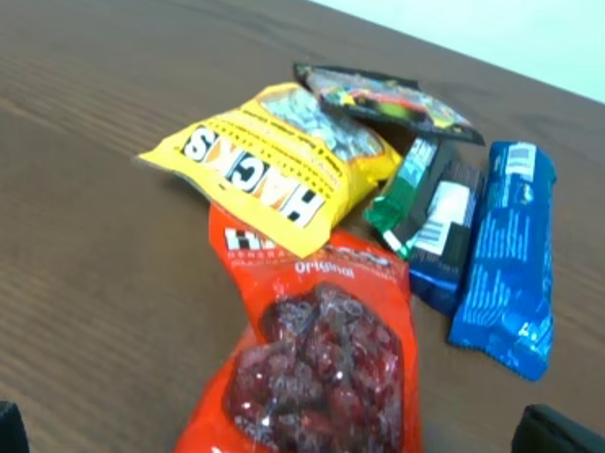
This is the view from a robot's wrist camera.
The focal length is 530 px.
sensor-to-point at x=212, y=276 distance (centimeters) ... 29
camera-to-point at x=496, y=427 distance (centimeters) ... 26
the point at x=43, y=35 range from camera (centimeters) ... 42
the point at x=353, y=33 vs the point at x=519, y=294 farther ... point at x=353, y=33
